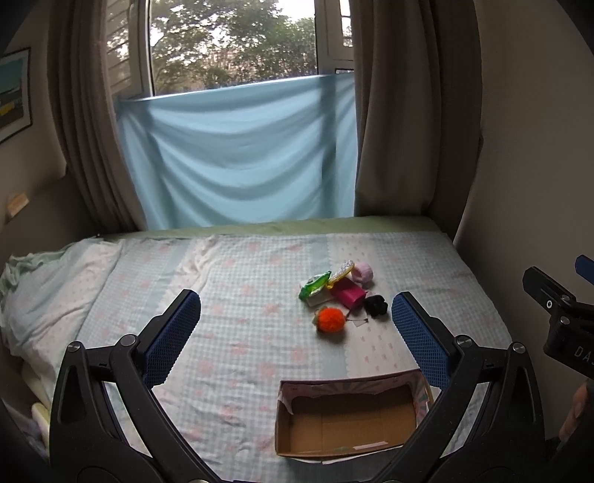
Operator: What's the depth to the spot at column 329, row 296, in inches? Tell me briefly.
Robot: The camera sees the spot at column 329, row 296 at a depth of 26.5 in.
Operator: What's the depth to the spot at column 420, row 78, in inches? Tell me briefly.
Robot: The camera sees the spot at column 420, row 78 at a depth of 23.8 in.
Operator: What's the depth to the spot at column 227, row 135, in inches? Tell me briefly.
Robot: The camera sees the spot at column 227, row 135 at a depth of 39.1 in.
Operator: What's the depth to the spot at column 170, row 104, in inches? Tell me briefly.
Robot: The camera sees the spot at column 170, row 104 at a depth of 34.4 in.
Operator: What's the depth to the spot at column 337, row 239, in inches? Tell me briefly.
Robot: The camera sees the spot at column 337, row 239 at a depth of 34.8 in.
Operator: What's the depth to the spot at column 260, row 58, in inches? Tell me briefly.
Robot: The camera sees the spot at column 260, row 58 at a depth of 32.0 in.
